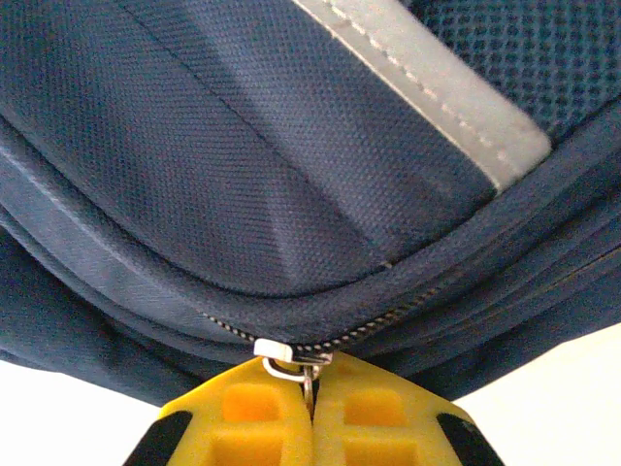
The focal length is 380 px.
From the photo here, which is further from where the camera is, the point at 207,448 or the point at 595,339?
the point at 595,339

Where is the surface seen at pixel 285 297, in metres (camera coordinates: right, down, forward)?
(-0.004, 0.012, 0.072)

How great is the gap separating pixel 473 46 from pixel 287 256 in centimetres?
4.7

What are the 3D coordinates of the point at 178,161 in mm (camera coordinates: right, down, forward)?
(-26, -14, 76)

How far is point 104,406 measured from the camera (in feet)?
0.59

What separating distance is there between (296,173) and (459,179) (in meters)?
0.03

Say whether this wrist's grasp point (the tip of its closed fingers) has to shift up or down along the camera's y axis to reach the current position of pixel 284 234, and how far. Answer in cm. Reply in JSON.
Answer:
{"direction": "up", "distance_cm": 3.3}

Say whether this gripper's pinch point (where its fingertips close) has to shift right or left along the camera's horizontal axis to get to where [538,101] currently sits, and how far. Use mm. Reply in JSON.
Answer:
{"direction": "right", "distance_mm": 34}

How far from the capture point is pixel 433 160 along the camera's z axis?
0.207 feet

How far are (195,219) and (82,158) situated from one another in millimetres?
25

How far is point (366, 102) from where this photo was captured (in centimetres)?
6.4

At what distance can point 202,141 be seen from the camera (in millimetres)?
75

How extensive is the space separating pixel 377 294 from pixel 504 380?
0.12 metres

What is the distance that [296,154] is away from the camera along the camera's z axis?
6.9 cm

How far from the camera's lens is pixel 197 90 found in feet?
0.24

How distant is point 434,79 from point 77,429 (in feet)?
0.71

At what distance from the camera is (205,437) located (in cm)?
5.7

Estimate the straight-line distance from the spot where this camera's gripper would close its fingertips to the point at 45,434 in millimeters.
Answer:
172

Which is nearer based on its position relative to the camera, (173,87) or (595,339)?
(173,87)

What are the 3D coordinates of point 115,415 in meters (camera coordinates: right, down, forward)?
(-0.092, 0.087, 0.180)

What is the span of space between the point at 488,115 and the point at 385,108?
0.02 metres

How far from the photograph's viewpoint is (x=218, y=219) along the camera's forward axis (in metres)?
0.07

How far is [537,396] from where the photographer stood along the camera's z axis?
0.16 m

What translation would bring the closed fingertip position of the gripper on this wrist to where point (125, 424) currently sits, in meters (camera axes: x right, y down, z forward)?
(-0.088, 0.058, 0.086)
